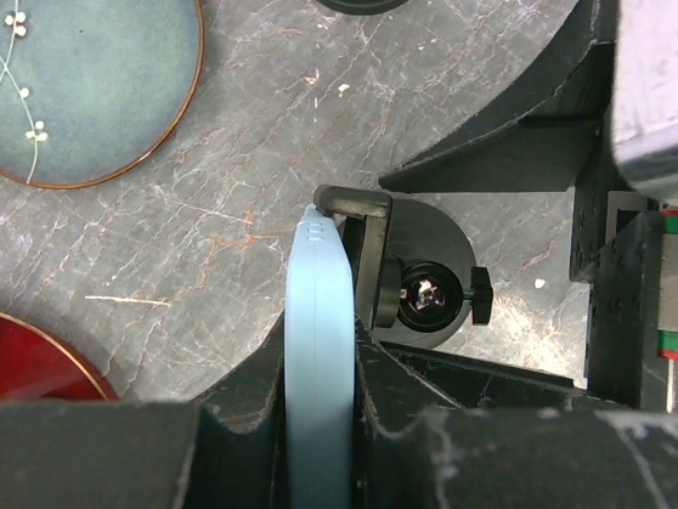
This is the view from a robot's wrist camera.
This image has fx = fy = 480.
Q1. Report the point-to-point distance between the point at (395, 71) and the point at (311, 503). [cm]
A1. 33.1

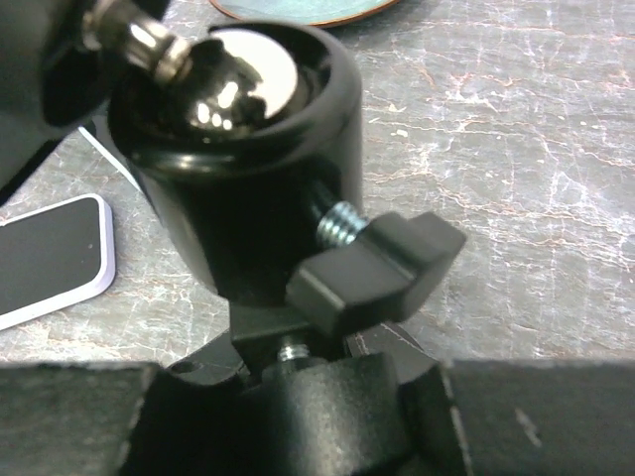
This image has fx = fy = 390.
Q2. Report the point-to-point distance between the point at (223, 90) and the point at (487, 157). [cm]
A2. 22.4

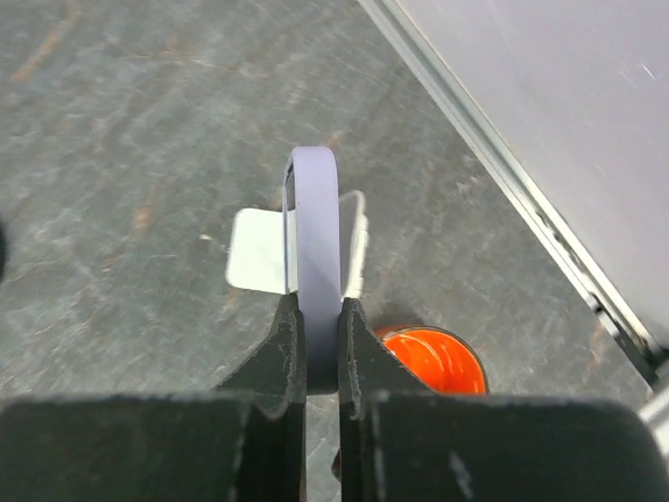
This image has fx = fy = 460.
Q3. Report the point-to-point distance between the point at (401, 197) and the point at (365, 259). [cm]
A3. 6.2

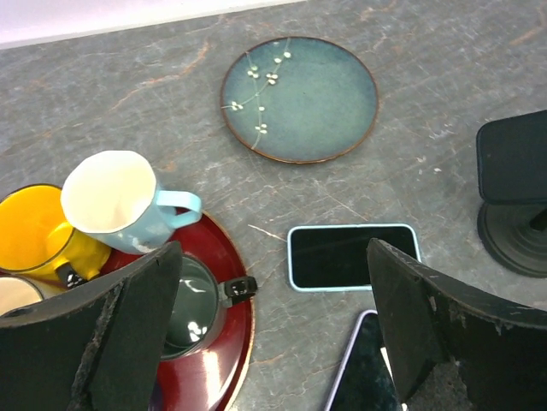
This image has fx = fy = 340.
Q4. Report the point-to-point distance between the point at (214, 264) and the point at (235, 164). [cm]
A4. 13.3

